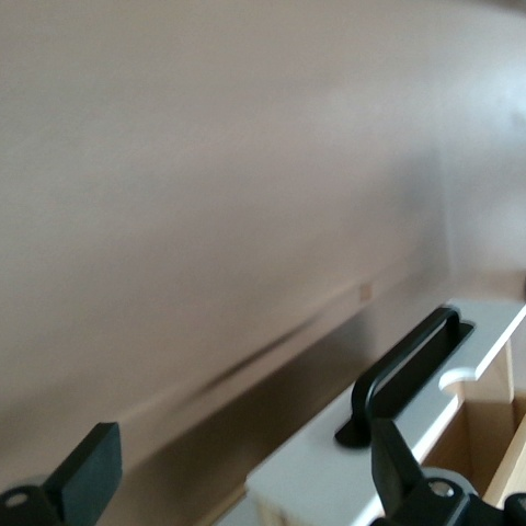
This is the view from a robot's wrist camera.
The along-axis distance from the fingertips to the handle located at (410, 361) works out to 7.2 inches.
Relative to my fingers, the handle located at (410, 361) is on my right.
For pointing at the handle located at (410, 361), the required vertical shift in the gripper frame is down.
